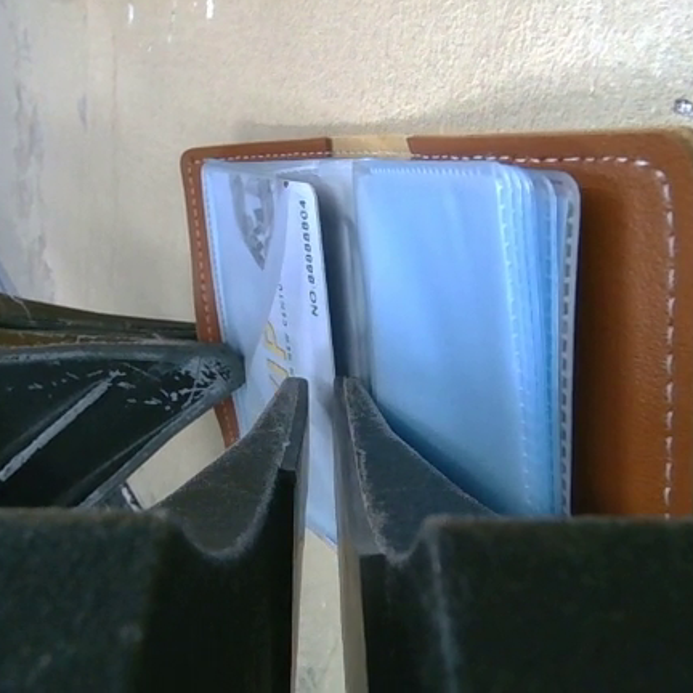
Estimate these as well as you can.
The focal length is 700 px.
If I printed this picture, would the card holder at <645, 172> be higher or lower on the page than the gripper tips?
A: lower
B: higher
B
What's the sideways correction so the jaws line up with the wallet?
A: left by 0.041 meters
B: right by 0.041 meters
B
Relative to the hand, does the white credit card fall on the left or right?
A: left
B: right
A
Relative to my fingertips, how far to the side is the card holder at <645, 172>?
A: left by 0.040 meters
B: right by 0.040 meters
B
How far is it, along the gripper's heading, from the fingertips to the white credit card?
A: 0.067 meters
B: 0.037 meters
B
